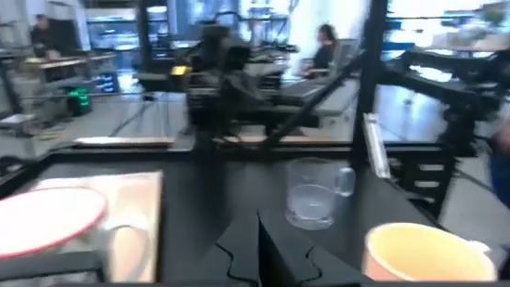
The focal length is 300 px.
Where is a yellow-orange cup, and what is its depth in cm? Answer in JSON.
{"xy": [415, 252], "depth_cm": 27.9}
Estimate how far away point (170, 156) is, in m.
0.721
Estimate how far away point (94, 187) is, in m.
0.476
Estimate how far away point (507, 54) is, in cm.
60.4
